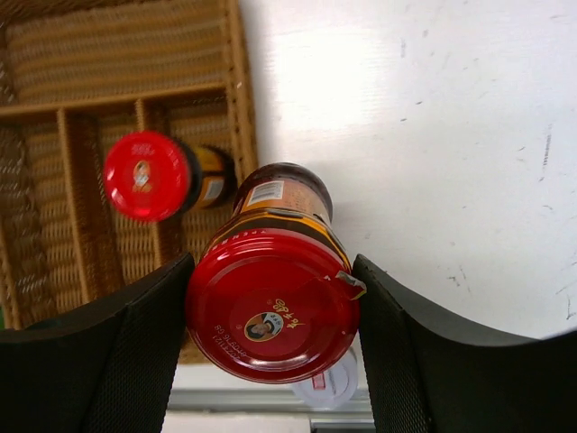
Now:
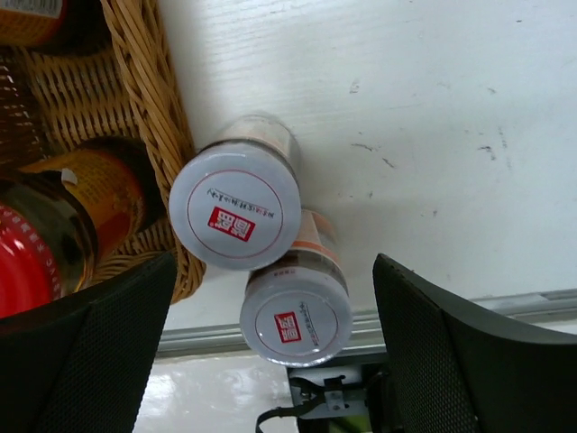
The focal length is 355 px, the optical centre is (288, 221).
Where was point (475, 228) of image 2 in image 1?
hidden
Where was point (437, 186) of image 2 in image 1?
hidden
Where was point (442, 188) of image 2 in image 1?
hidden
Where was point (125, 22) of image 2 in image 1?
hidden
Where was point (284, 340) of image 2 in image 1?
[315, 388]
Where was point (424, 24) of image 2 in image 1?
[408, 205]
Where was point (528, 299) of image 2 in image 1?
hidden
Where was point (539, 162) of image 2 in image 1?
[489, 290]
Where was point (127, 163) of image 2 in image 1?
hidden
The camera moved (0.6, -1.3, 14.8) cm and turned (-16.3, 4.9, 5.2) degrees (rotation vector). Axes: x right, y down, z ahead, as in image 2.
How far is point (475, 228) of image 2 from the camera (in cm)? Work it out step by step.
In image 1: hidden, so can't triangulate
Estimated depth ~ 26.7 cm
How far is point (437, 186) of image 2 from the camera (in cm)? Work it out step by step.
In image 1: hidden, so can't triangulate
Estimated depth ~ 25.3 cm
